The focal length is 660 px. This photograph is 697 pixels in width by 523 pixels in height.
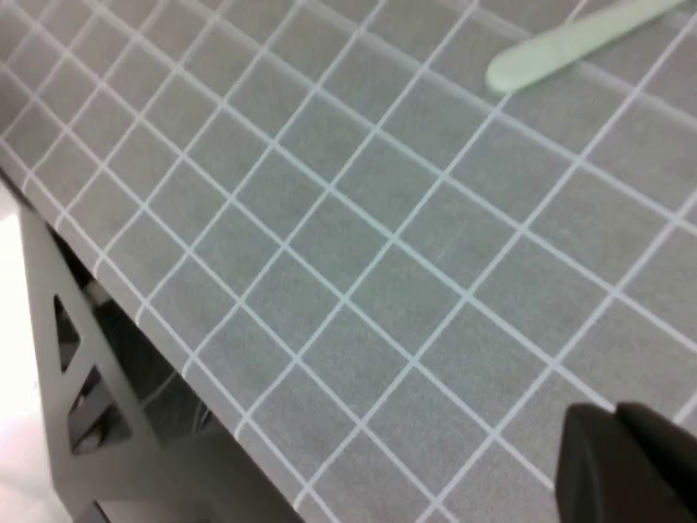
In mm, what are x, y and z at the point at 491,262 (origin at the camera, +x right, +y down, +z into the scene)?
(67, -7, 305)

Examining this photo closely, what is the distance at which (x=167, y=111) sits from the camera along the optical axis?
1.332 feet

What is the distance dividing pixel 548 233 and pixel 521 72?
0.273 feet

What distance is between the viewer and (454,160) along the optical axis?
0.325 meters

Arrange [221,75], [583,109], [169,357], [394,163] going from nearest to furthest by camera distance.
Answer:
[583,109], [394,163], [169,357], [221,75]

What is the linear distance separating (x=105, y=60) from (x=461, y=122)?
0.824 ft

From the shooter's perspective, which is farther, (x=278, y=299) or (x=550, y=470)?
(x=278, y=299)

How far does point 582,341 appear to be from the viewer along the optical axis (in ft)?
0.922

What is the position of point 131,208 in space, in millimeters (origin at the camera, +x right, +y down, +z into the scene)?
(-129, -41, 399)

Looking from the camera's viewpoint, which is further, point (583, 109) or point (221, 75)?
point (221, 75)

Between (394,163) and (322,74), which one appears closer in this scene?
(394,163)

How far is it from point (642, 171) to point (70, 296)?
1.068 feet

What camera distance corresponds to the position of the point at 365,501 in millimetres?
302

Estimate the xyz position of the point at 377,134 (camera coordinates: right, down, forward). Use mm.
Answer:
(16, -74, 346)

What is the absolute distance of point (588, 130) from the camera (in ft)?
0.991

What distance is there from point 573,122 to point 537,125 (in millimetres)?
16

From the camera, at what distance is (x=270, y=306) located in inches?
13.62

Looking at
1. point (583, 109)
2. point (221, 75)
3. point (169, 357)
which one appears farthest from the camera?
point (221, 75)

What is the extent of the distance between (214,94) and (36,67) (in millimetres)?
159

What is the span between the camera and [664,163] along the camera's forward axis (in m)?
0.286

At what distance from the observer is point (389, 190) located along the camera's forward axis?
0.335m

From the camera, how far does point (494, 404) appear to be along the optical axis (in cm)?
28.9

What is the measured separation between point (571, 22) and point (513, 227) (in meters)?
0.105
